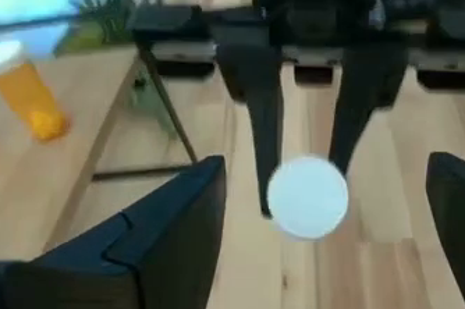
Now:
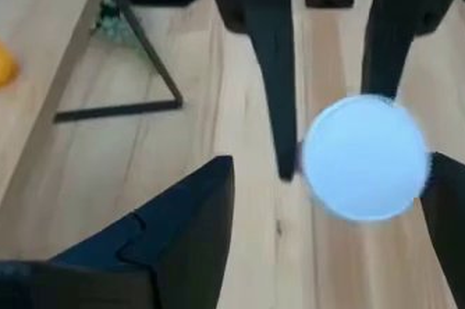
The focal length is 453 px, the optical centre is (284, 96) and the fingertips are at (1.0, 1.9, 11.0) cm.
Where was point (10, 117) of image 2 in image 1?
[59, 165]
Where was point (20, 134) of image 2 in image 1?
[67, 180]
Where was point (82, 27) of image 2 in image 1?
[123, 91]
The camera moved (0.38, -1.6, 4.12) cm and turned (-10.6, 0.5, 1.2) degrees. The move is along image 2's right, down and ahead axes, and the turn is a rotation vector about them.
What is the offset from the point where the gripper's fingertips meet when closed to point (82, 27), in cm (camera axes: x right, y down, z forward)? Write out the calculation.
Match in image 1: (123, 91)
Lens distortion: small
With the camera's turn undone = (123, 91) rotated by (10.6, -0.5, -1.2) degrees = (114, 9)
Parallax in x = 114 - 82 = 32 px
Pixels from centre = 114 - 284 = -170 px
Depth = (focal length * move right - pixels from centre * move ahead) / parallax = (453 * 0.38 - (-170) * 4.12) / 32 = (172.14 - (-700.4)) / 32 = 872.54 / 32 = 27.3 cm
Right of the camera = (x - centre x) * depth / focal length = (82 - 284) * 27.3 / 453 = -12.2 cm
Down from the camera = (y - centre y) * depth / focal length = (27 - 96) * 27.3 / 453 = -4.2 cm
Offset = (right, down, depth) - fingertips = (-12.2, -4.2, 27.3) - (1.0, 1.9, 11.0) = (-13.2, -6.1, 16.3) cm
Between the fingers? no
